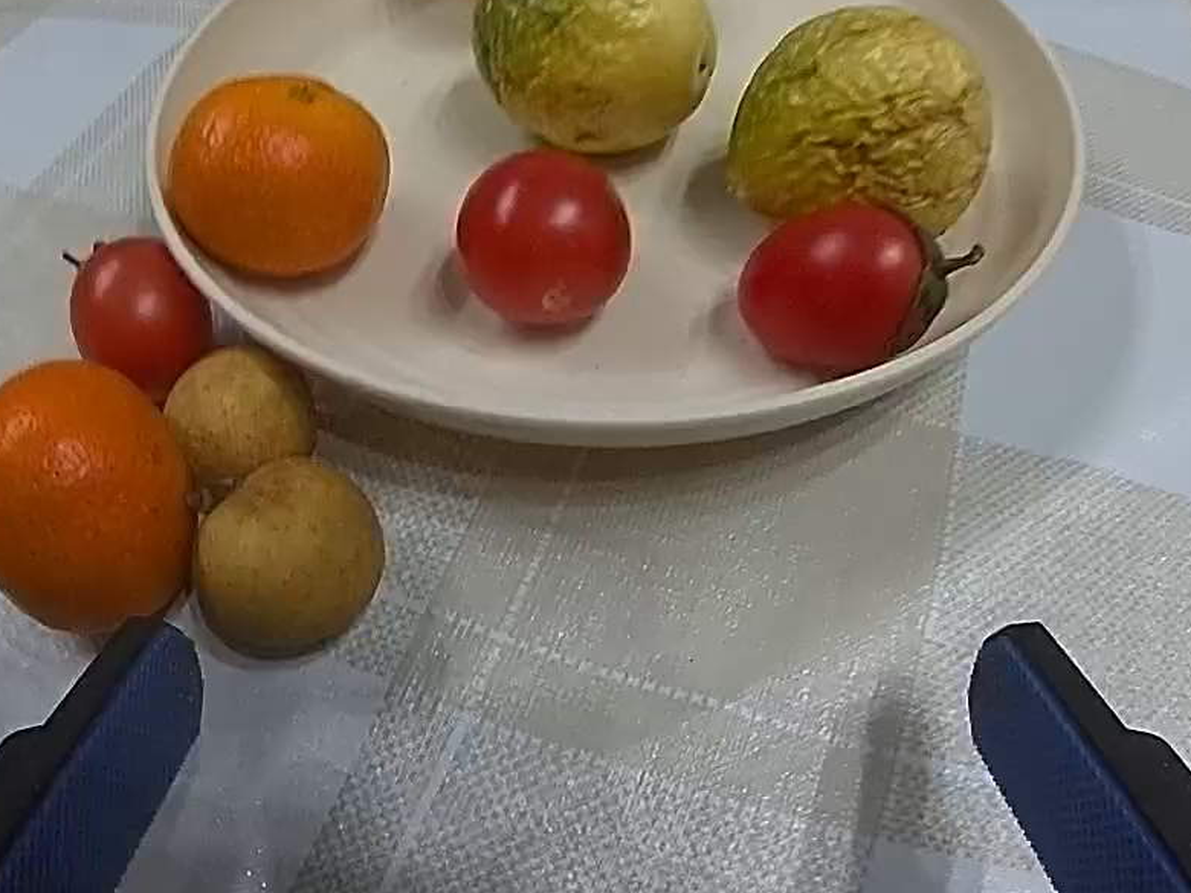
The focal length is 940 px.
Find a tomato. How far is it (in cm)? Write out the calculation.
Pixel: (545, 246)
Edge pixels: (542, 150), (542, 328)
Apparent size = 328 - 150 = 178 px
Physical size ≈ 3.0 cm
Depth = focal length · physical size / apparent size = 940 · 3.0 / 178 = 15.8 cm
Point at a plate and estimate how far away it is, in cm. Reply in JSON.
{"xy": [351, 11], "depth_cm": 23.2}
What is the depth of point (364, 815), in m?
0.119
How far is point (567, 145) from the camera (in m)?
0.186
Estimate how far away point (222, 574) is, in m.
0.119
